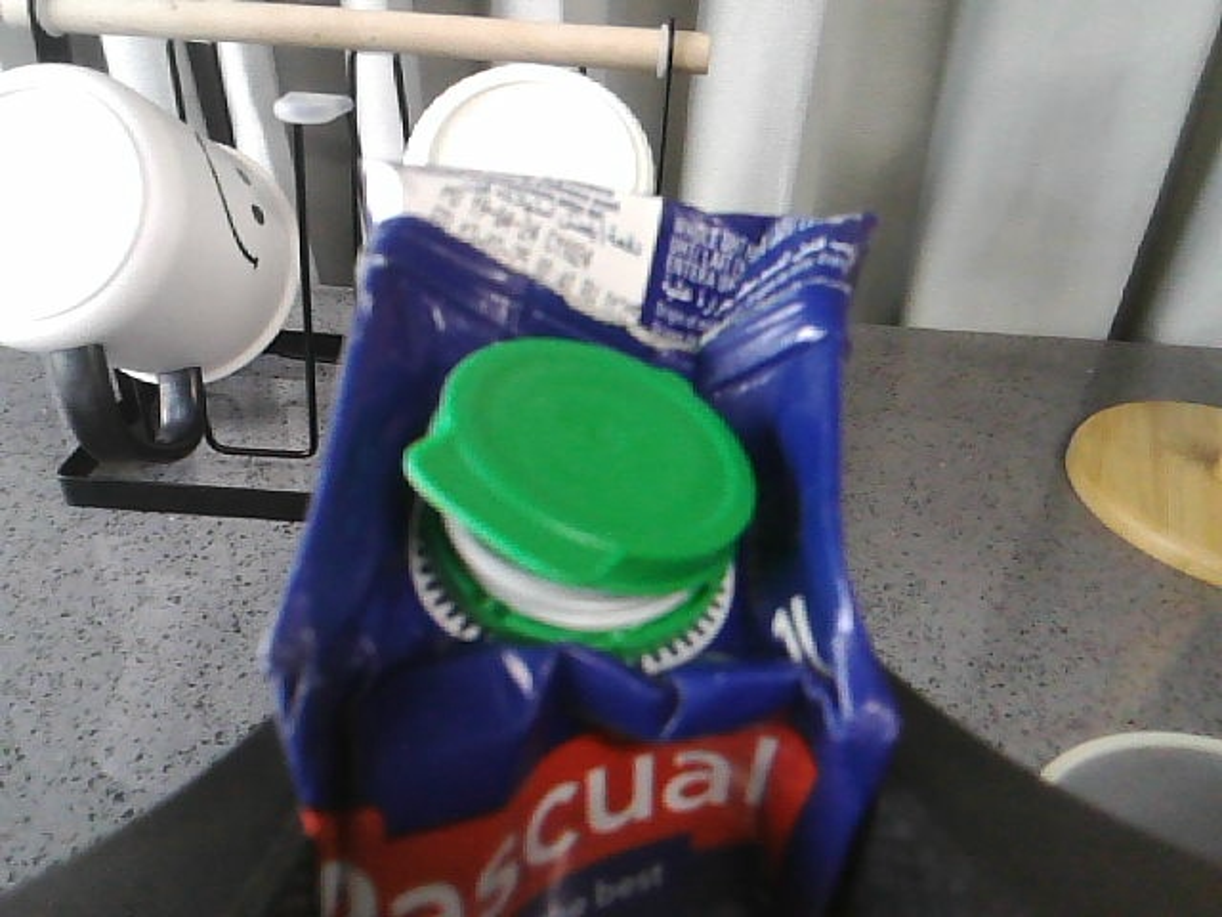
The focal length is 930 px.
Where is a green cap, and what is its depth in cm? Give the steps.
Pixel: (579, 457)
Opposite edges: (442, 396), (737, 536)
Apparent size = √((737 − 442)² + (536 − 396)²) = 327 px
Physical size ≈ 2.7 cm
Depth = focal length × physical size ÷ apparent size = 930 × 2.7 ÷ 327 = 7.7 cm
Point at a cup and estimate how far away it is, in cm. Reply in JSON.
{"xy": [149, 239], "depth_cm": 27.0}
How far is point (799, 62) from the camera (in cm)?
43.8
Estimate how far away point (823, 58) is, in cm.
44.9
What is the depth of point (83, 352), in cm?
27.8
